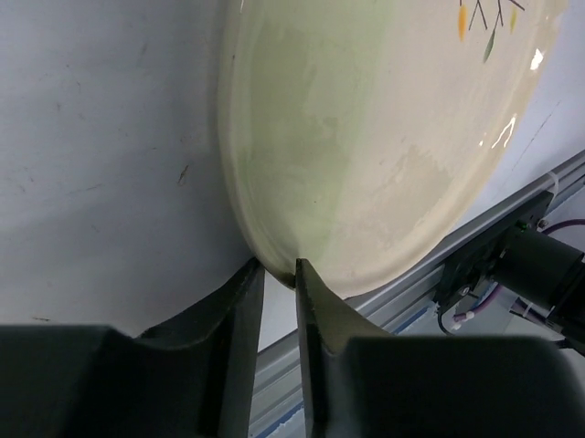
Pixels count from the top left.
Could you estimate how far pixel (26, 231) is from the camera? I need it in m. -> 0.089 m
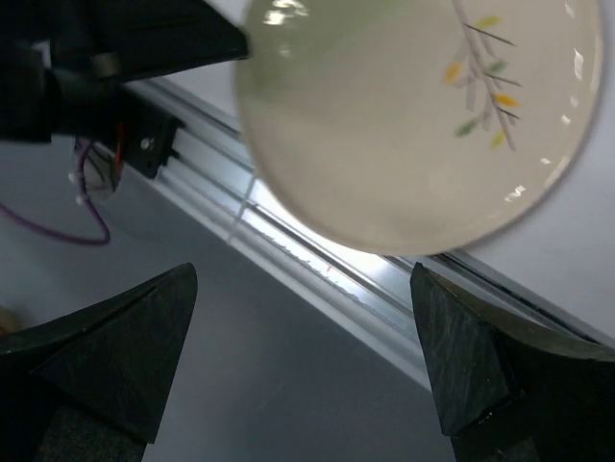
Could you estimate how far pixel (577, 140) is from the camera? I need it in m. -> 0.214 m
